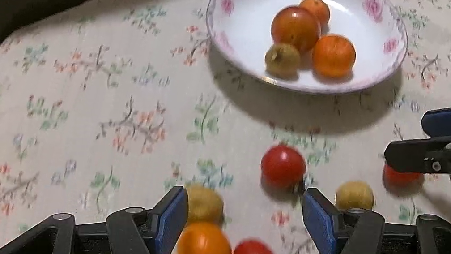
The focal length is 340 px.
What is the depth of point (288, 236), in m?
0.198
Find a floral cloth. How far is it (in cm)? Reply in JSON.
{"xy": [70, 92], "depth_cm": 26.0}
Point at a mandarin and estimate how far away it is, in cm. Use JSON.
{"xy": [203, 250], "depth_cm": 16.6}
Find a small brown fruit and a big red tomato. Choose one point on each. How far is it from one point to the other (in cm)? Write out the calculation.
Small brown fruit: at (283, 59), depth ≈ 25.1 cm
Big red tomato: at (295, 27), depth ≈ 25.7 cm
Offset across the image ≈ 2.9 cm
Depth offset = 25.7 − 25.1 = 0.6 cm
Straight-line distance = √(offset across the image² + depth offset²) = √(2.9² + 0.6²) = 3.0 cm
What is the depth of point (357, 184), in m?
0.197
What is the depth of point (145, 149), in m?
0.231
